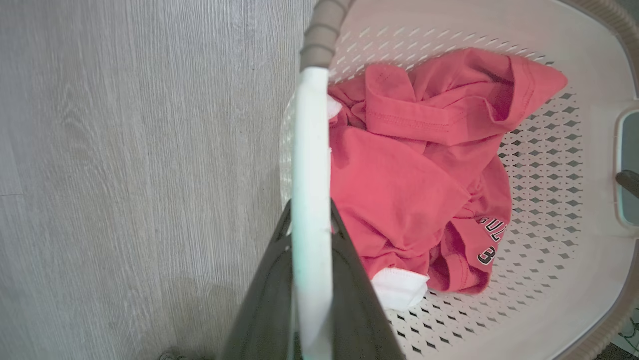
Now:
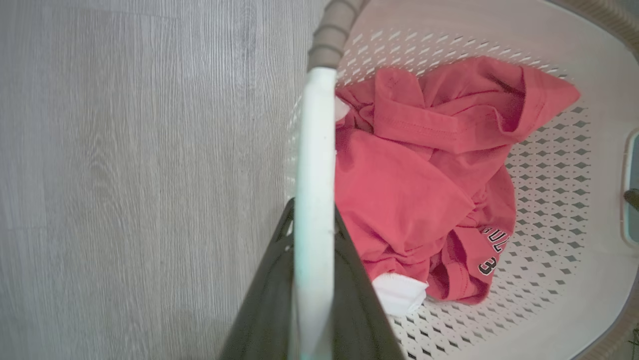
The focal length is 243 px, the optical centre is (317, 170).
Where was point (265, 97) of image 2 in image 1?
[268, 41]
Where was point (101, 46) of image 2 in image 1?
out of view
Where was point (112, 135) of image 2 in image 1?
[84, 86]
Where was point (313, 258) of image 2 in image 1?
moved
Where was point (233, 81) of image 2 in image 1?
[228, 19]
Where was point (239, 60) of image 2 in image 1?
out of view
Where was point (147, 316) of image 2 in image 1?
[145, 283]
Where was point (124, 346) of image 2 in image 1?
[124, 311]
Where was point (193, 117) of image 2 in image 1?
[181, 65]
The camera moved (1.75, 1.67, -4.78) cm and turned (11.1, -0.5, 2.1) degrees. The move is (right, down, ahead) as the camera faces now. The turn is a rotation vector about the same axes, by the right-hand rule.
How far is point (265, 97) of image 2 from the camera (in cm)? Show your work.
Match in image 1: (268, 41)
Lens distortion: small
Corrected for the turn = (268, 41) rotated by (-11.1, 0.5, -2.1) degrees = (270, 98)
Disparity in x = 270 - 265 = 5 px, too small to triangulate
Depth ≈ 42.5 cm
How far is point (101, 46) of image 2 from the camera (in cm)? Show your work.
Match in image 1: out of view, so can't triangulate
Depth ≈ 34.2 cm
